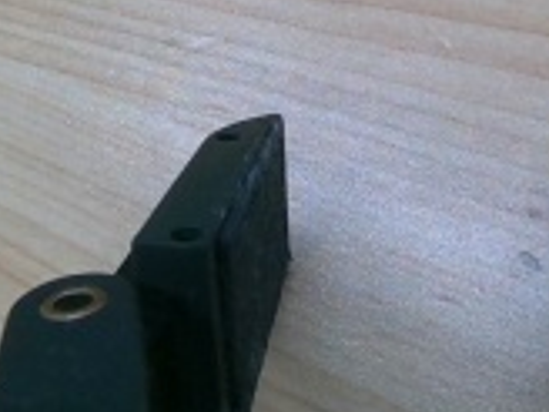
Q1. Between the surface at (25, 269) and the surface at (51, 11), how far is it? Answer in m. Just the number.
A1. 0.049

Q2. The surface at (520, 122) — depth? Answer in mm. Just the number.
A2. 113

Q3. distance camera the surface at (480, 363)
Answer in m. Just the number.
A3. 0.098

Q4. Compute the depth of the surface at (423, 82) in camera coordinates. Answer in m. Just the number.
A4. 0.118

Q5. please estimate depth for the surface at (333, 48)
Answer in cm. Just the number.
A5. 12.4

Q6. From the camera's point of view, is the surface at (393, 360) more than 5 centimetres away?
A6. Yes

